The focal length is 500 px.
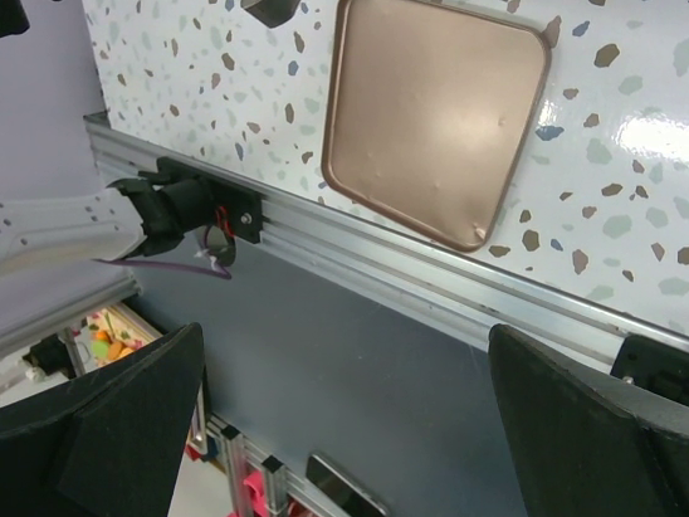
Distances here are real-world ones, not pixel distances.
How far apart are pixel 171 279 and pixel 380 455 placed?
447 mm

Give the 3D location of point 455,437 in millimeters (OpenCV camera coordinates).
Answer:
(125, 201, 547)

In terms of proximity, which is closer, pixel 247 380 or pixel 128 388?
pixel 128 388

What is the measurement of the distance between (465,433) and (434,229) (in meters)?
0.236

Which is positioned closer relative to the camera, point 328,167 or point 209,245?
point 328,167

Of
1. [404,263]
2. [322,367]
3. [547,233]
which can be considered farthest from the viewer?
[322,367]

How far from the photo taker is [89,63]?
0.764 meters

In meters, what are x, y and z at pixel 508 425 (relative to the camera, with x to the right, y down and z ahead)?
(0.044, 0.044, 0.129)

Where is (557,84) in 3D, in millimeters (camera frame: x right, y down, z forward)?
(150, -122, 349)

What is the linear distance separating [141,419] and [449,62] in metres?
0.364

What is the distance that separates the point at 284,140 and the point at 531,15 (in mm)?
279

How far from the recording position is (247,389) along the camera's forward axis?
82.0 cm

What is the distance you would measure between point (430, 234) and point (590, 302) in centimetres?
14.8

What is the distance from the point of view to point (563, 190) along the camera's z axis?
1.228 feet

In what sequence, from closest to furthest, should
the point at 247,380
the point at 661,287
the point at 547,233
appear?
the point at 661,287 < the point at 547,233 < the point at 247,380

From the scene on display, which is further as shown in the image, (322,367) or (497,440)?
(322,367)

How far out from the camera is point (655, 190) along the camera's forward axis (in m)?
0.336

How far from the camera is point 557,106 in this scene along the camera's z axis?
1.163 feet

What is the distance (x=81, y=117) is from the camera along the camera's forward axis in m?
0.785

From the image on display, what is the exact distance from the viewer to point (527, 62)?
353 millimetres

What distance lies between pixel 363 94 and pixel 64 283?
675 mm

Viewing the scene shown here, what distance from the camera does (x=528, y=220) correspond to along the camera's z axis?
1.316ft

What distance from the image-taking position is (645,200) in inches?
13.46
